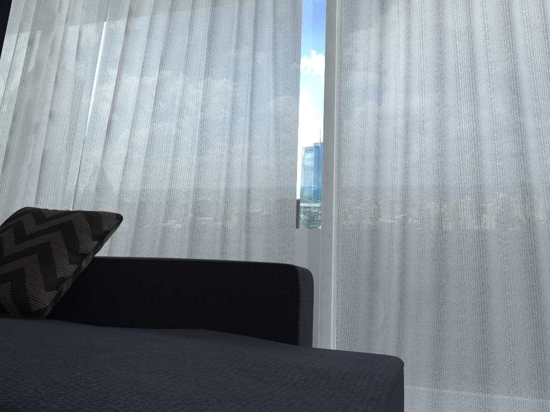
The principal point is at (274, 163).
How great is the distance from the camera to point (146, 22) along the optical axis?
2.53 m

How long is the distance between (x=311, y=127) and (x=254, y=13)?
2.00 ft

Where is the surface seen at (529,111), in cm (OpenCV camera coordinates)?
(95, -20, 177)

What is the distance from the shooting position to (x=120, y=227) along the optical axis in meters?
2.19

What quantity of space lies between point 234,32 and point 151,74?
0.48m

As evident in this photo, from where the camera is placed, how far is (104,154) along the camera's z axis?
2.26 m

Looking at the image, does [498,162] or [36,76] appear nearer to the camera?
[498,162]

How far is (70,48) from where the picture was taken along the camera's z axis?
2.58 meters

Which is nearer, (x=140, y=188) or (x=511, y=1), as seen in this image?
(x=511, y=1)

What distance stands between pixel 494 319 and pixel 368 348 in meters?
0.44

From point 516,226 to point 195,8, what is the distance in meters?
1.77

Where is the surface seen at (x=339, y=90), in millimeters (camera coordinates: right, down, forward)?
(270, -309, 1999)

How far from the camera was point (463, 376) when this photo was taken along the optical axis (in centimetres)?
160

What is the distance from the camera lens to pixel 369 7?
212 centimetres

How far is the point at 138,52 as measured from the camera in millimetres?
2469

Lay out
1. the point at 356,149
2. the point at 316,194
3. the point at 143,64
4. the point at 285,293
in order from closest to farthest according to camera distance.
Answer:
the point at 285,293
the point at 356,149
the point at 316,194
the point at 143,64

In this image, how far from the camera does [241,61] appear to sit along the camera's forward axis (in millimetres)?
2246

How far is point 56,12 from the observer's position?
2761 mm

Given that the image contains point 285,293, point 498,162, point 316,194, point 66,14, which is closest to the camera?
point 285,293

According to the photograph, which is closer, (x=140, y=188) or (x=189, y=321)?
(x=189, y=321)

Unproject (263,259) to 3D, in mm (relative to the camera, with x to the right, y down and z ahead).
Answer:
(-45, 397, 1954)

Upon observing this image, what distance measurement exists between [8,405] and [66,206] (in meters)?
2.01

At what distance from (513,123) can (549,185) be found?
0.25 metres
